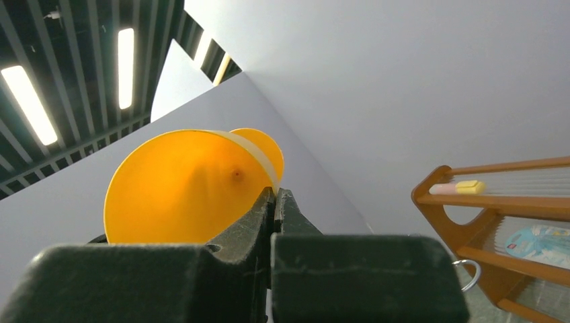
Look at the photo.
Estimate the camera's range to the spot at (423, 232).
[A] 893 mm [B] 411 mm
[A]
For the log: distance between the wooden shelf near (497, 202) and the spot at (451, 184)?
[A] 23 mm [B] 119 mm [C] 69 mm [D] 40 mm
[B]
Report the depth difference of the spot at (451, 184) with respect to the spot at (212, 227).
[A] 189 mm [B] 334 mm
[B]
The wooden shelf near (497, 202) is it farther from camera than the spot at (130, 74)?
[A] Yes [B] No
[B]
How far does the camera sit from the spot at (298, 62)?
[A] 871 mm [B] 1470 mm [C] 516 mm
[A]
